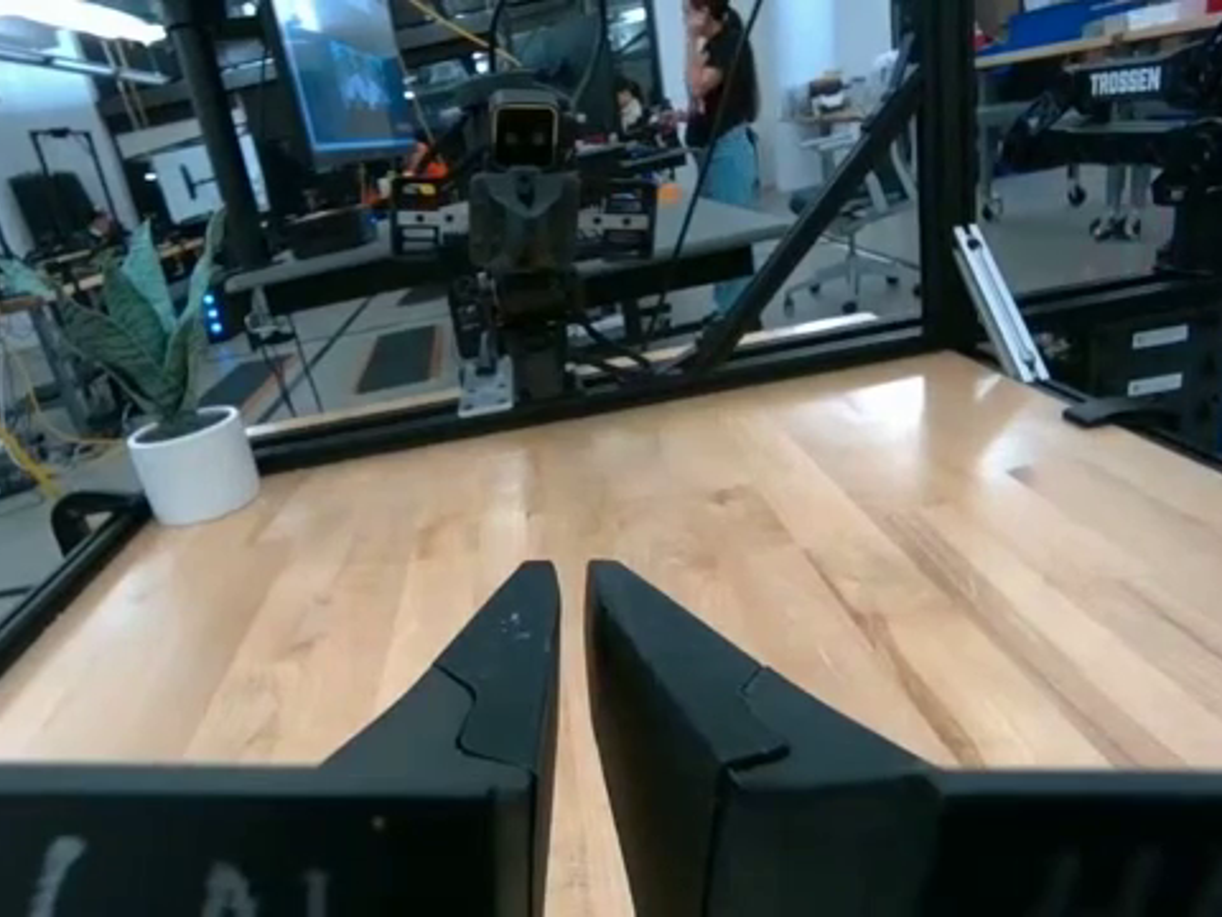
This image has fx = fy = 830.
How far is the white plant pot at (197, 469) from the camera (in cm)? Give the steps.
Real size: about 9.7 cm
Edges: (140, 485), (251, 450)
Size in pixels = sqrt((251 - 140)^2 + (485 - 450)^2) = 116 px
Depth = focal length * real size / size in pixels = 830 * 9.7 / 116 = 69.4 cm
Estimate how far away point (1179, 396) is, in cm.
74.1
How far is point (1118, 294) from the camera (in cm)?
72.7
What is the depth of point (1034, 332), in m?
0.74
